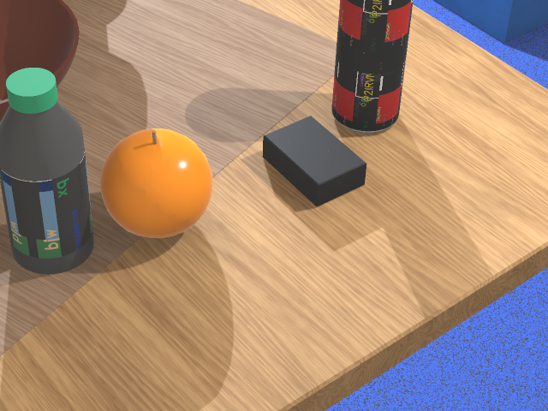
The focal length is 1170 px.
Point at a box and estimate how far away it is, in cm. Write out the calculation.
Pixel: (314, 160)
Edges: (280, 128), (348, 191)
Span in pixels = sqrt((348 - 280)**2 + (191 - 128)**2) = 93 px
True span ~ 7.2 cm
Distance = focal length * true span / span in pixels = 1170 * 7.2 / 93 = 90.6 cm
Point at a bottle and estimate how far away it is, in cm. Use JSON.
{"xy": [44, 176], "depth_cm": 73.3}
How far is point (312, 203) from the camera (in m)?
0.849
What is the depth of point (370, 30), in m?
0.845
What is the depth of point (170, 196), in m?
0.773
